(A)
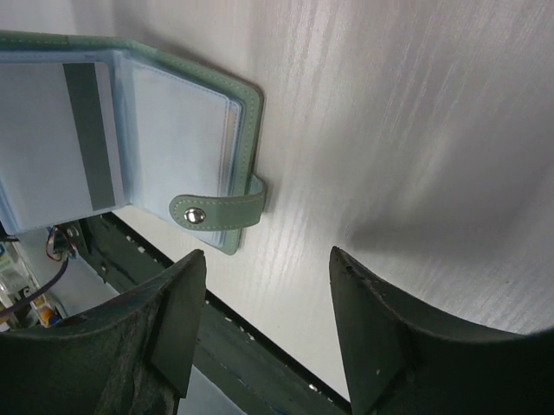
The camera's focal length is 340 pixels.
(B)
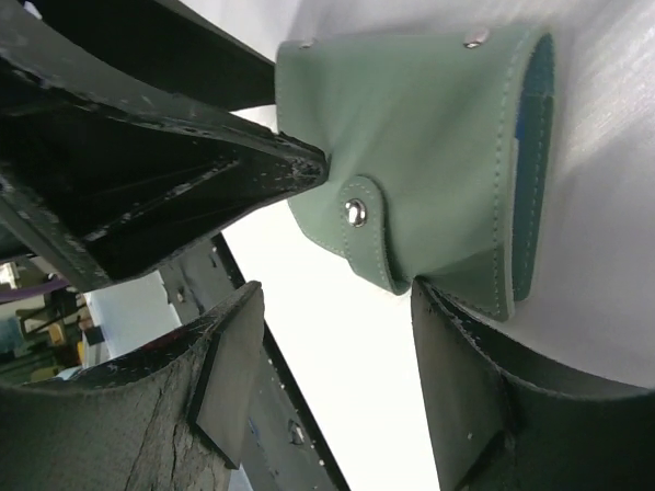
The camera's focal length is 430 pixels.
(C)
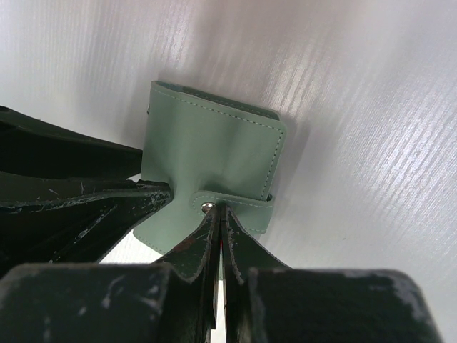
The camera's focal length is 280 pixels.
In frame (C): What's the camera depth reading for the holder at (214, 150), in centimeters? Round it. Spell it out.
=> fourteen centimetres
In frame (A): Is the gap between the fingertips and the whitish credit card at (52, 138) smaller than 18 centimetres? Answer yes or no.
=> yes
